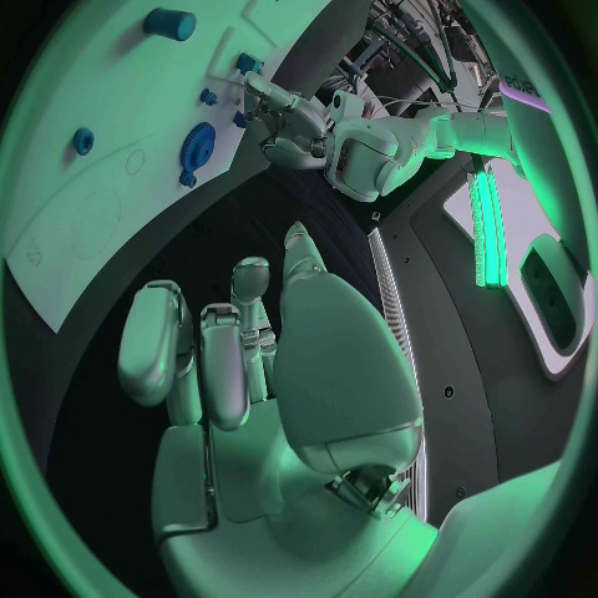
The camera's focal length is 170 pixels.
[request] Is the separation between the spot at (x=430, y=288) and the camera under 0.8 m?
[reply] no
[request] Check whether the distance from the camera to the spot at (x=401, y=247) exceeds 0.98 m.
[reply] yes
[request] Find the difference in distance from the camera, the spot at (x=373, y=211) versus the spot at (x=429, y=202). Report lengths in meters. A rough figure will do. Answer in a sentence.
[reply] The spot at (x=373, y=211) is farther from the camera than the spot at (x=429, y=202) by 0.8 m.
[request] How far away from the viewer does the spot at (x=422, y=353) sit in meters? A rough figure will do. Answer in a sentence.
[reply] Looking through the camera, the spot at (x=422, y=353) is about 1.2 m away.
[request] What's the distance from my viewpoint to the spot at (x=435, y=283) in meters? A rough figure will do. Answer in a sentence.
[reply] From where the picture was taken, the spot at (x=435, y=283) is about 1.4 m away.
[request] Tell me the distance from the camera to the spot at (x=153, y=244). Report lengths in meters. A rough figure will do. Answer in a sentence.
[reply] The depth of the spot at (x=153, y=244) is 0.2 m.
